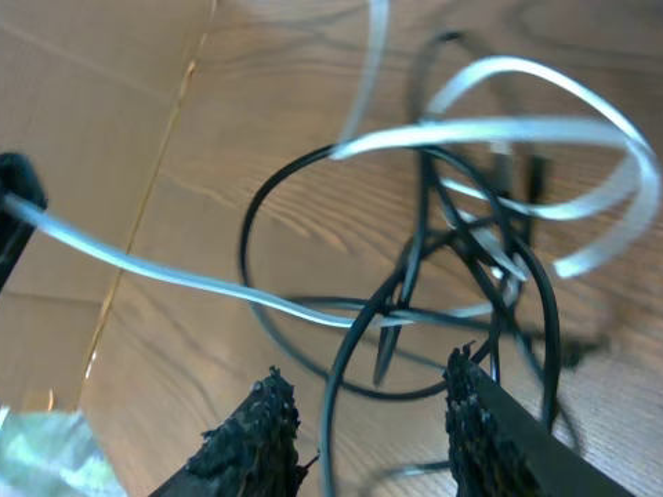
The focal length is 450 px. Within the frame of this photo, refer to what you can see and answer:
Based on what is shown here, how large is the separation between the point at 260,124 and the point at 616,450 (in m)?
0.539

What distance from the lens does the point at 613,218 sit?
0.976 feet

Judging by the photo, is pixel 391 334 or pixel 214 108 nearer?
pixel 391 334

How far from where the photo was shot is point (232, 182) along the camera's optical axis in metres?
0.644

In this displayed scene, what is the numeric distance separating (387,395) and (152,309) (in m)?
0.473

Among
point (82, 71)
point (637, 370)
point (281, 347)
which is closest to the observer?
point (637, 370)

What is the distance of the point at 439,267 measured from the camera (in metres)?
0.384

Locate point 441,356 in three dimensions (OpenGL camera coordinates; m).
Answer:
(0.091, -0.089, -0.366)

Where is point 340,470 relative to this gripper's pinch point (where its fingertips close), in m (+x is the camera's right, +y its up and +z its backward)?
(0.004, -0.170, -0.319)

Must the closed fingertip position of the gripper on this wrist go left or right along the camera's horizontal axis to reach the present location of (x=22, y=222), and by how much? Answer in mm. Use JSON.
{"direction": "left", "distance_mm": 72}

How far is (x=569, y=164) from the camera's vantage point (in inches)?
12.80

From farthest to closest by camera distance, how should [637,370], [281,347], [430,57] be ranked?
[281,347] → [430,57] → [637,370]

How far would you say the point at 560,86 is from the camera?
1.124ft

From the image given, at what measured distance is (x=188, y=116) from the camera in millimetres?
790

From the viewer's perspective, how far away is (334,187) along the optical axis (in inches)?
19.54

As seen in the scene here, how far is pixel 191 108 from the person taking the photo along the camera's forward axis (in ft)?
2.586

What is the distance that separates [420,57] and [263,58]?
0.972 feet

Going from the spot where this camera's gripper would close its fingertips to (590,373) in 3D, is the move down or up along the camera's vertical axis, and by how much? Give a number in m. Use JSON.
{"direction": "down", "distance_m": 0.049}

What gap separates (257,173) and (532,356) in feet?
1.371

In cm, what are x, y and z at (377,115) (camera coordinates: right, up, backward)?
(5.0, 14.2, -47.4)

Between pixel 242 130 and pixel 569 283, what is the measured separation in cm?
49.8

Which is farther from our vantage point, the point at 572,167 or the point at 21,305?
the point at 21,305

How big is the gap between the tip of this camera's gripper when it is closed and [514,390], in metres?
0.269

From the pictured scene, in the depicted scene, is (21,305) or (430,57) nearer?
(430,57)

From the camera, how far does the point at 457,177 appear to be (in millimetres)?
390

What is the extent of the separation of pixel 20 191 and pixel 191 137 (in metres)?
0.707

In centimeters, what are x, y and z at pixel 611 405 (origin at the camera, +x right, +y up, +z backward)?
(17.9, -10.0, -27.7)
